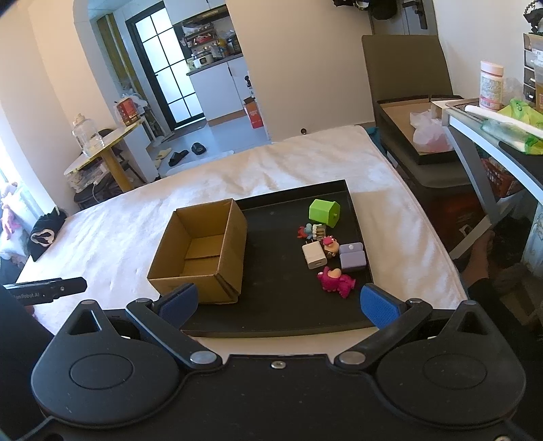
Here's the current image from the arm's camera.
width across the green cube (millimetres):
65
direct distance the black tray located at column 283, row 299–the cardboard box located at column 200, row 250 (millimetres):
239
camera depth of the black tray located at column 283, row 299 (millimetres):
441
